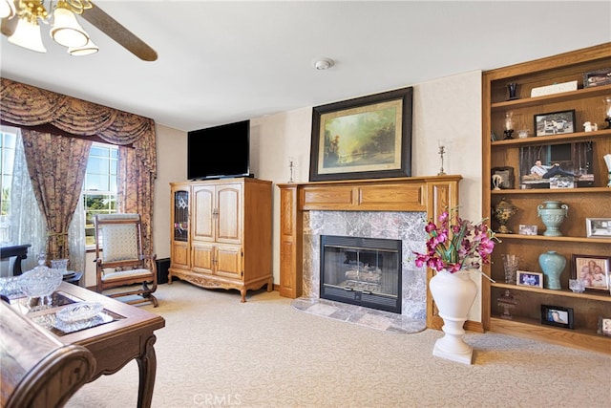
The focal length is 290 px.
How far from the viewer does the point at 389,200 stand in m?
3.16

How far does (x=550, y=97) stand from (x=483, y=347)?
2290mm

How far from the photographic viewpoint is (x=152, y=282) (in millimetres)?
3578

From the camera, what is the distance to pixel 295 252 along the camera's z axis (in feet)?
12.5

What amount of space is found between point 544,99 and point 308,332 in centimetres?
307

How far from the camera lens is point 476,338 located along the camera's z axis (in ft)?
8.71

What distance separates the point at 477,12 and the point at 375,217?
204 centimetres

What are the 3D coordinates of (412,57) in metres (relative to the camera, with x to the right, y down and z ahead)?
(0.97, -1.32, 2.62)

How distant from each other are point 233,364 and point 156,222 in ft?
10.5

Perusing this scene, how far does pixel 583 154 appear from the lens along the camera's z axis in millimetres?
2592

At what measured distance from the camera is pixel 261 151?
4.39m

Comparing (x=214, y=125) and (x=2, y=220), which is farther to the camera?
(x=214, y=125)

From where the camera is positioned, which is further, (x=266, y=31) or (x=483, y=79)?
(x=483, y=79)

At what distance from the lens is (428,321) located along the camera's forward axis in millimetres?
2906

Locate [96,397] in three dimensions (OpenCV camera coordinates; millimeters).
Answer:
(-1314, 1214, 1828)

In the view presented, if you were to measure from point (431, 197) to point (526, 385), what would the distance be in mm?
1604

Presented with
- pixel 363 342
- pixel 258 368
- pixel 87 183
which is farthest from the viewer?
pixel 87 183

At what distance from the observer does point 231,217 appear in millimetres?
3871

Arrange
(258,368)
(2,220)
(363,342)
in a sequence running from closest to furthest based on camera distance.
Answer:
1. (258,368)
2. (363,342)
3. (2,220)

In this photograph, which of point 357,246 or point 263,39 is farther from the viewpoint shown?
point 357,246

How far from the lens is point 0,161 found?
3248 mm

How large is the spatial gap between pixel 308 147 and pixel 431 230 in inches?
82.4

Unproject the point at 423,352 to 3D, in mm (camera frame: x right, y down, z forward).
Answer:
(976, 1226, 2404)
